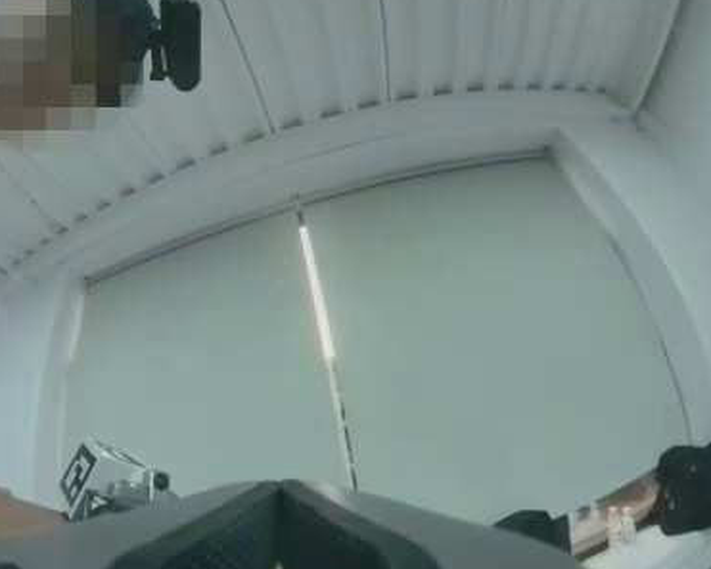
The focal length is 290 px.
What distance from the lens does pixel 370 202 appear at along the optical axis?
5.688 ft

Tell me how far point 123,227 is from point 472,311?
2.10 metres

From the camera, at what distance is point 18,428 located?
85.5cm

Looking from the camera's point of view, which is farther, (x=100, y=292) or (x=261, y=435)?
(x=100, y=292)

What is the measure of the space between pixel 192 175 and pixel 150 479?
1.86 metres

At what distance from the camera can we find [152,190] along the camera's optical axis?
1.59m

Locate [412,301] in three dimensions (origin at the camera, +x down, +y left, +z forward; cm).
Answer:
(7.7, -26.7, 137.7)

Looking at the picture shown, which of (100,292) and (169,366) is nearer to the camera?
(169,366)

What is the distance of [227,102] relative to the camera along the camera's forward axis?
1.43 m

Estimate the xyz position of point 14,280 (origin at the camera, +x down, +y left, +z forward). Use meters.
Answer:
(-0.194, 2.891, 1.466)

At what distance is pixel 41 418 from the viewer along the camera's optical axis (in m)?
0.93

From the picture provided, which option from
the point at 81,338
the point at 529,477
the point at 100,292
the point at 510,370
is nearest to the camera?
the point at 529,477

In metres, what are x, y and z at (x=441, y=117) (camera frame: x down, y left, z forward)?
(-1.002, -0.544, 1.713)

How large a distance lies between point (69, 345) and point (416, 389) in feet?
7.09

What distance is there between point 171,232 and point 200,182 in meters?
0.40

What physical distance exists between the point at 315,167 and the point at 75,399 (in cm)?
207.5

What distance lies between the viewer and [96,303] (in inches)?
60.50

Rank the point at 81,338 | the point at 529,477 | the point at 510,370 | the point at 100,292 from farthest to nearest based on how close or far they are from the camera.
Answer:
the point at 100,292 > the point at 81,338 > the point at 510,370 > the point at 529,477

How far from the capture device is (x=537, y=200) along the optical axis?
168.2cm

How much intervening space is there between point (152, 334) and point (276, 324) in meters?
0.77

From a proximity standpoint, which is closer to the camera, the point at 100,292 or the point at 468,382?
the point at 468,382

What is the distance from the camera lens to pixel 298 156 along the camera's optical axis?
163.1 centimetres

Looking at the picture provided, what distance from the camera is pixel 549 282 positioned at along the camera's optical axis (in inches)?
55.00
